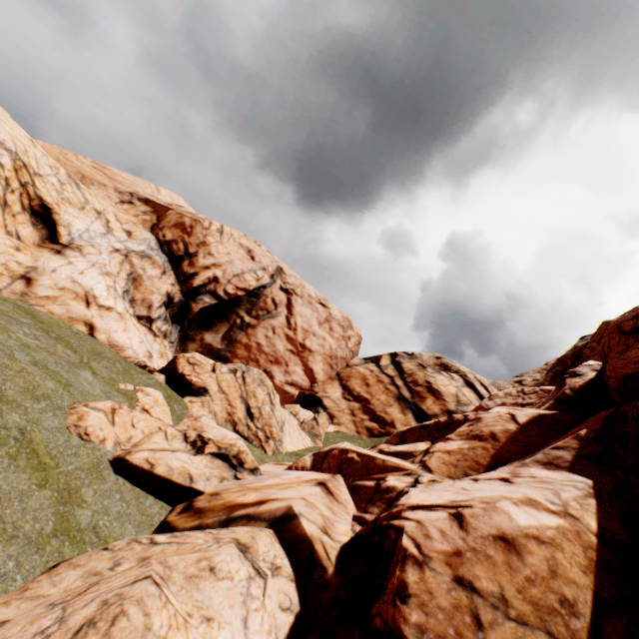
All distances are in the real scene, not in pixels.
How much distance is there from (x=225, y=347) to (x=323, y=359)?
453 inches

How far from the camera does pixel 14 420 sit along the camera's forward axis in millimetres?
9195

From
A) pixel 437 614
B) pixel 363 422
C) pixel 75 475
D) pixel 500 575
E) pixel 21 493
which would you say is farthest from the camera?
pixel 363 422

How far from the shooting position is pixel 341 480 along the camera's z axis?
1305cm

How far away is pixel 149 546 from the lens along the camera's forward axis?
7172 millimetres

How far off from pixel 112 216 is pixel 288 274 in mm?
18293

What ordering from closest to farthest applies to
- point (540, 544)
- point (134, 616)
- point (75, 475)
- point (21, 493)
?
point (134, 616)
point (540, 544)
point (21, 493)
point (75, 475)

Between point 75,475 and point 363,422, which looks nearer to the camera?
point 75,475

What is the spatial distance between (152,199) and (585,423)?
38277 millimetres

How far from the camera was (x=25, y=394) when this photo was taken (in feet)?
33.8

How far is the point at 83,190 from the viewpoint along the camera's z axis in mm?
24641

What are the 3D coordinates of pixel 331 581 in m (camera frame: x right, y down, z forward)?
(0.29, 6.01, 7.33)

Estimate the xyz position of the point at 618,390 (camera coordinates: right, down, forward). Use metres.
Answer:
(11.65, 2.78, 12.45)

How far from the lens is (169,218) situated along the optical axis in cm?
3081

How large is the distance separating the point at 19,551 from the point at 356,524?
840 centimetres

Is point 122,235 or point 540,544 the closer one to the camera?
point 540,544

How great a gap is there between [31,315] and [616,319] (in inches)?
1159

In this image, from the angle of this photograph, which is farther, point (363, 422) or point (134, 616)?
point (363, 422)

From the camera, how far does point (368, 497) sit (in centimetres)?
1169

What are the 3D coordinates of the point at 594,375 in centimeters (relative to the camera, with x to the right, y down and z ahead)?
(1422, 292, 1652)

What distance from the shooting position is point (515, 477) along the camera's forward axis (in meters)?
9.07

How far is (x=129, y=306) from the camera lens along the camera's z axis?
2533 cm

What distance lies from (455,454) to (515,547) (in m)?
6.92
